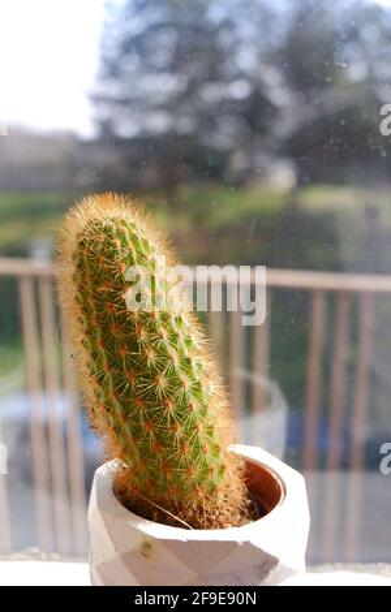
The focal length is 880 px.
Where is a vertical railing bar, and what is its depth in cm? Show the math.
Location: (54, 413)
Endpoints: (43, 278), (64, 554)
Size in the image = √((64 − 43)² + (554 − 278)²) = 277 px
Physical size ≈ 85.6 cm
Depth = focal length × physical size / size in the image = 880 × 85.6 / 277 = 271.9 cm
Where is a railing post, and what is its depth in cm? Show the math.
Location: (35, 412)
Endpoints: (25, 276), (46, 550)
Size in the image = √((46 − 25)² + (550 − 276)²) = 275 px
Physical size ≈ 84.4 cm
Depth = focal length × physical size / size in the image = 880 × 84.4 / 275 = 270.1 cm
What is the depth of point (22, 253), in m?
2.407
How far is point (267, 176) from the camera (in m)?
2.263
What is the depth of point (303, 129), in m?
2.211
